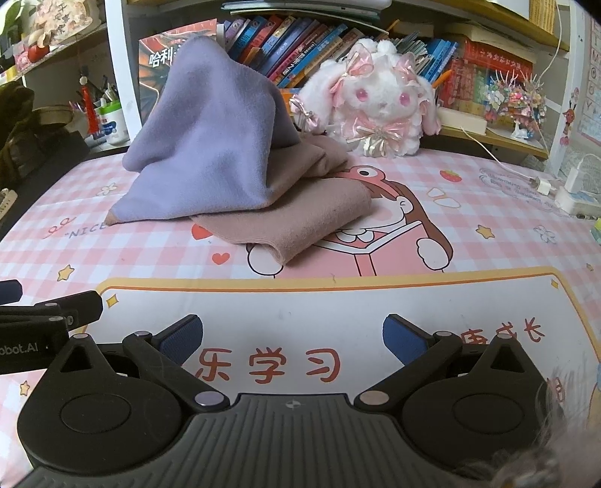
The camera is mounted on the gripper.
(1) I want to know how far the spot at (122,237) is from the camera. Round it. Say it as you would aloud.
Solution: Twenty-eight centimetres
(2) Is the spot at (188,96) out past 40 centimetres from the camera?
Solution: No
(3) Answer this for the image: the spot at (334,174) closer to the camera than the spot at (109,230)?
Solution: No
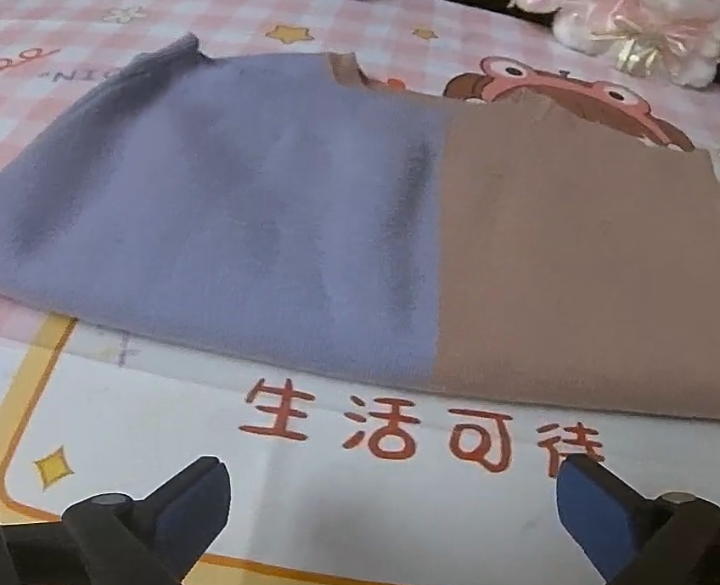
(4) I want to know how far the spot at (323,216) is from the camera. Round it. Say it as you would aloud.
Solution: Twenty-six centimetres
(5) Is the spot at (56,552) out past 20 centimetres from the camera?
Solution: No
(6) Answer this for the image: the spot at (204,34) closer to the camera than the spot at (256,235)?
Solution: No
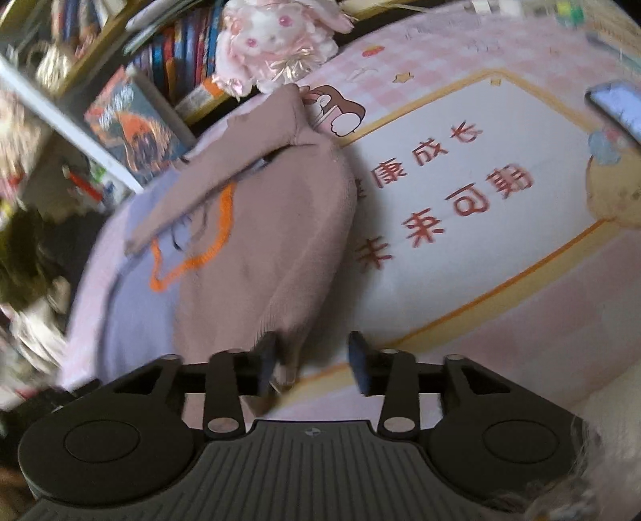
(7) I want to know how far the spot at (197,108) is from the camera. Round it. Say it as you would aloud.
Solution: Fifty-three centimetres
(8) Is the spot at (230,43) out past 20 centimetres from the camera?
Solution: Yes
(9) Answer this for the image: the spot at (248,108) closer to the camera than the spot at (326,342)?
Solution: No
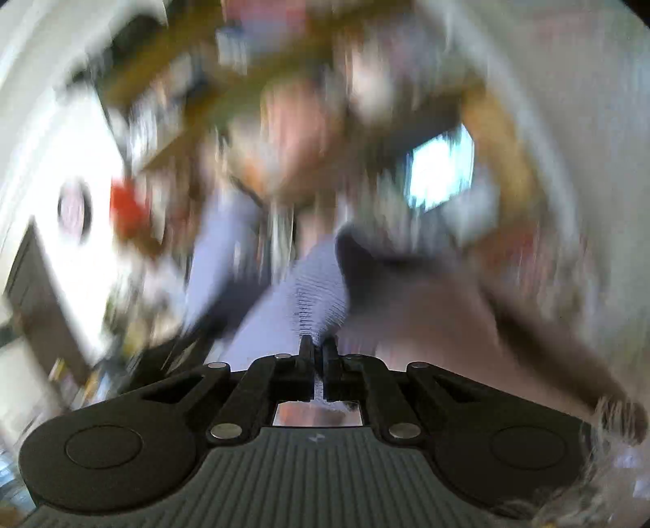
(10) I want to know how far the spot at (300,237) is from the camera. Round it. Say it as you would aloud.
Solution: Sixty-eight centimetres
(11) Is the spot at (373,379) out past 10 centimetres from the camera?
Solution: No
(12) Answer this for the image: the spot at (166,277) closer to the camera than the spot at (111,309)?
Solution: Yes
